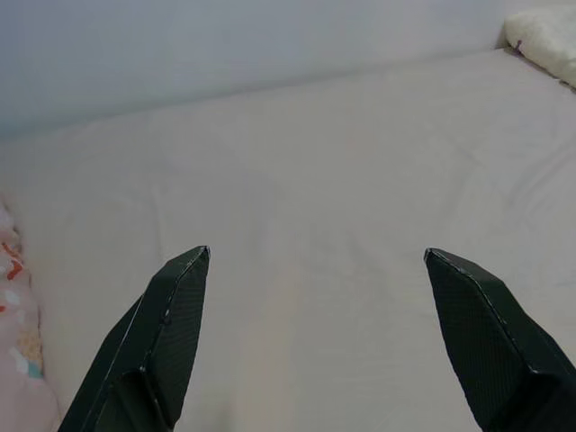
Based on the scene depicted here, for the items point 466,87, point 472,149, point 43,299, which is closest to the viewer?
point 43,299

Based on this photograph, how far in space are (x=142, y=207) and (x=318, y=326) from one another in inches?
13.77

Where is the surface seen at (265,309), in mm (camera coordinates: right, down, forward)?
(-24, 121, 450)

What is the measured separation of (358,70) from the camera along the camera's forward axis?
870 mm

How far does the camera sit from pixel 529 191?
1.845 feet

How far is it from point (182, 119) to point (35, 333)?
1.637ft

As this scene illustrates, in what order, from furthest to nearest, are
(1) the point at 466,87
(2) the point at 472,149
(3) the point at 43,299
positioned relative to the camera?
(1) the point at 466,87 > (2) the point at 472,149 > (3) the point at 43,299

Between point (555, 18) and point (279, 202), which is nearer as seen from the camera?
point (279, 202)

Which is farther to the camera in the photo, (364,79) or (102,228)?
(364,79)

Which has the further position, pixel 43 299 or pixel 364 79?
pixel 364 79

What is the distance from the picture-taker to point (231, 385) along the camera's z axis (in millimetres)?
389

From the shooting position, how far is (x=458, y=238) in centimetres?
50.4

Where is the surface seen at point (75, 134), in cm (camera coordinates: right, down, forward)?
(-45.8, -16.6, 79.5)

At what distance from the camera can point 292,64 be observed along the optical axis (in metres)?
0.830

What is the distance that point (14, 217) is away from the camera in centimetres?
60.8

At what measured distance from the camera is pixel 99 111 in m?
0.824

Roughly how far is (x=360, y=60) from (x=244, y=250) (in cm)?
58.4

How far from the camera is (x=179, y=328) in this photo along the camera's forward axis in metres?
0.082

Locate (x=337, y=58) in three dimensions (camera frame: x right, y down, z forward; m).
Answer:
(0.120, -0.352, 0.843)

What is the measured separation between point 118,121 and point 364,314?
0.676 meters

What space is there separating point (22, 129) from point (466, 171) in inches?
36.41

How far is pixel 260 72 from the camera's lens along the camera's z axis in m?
0.829

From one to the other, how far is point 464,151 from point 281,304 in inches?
17.17
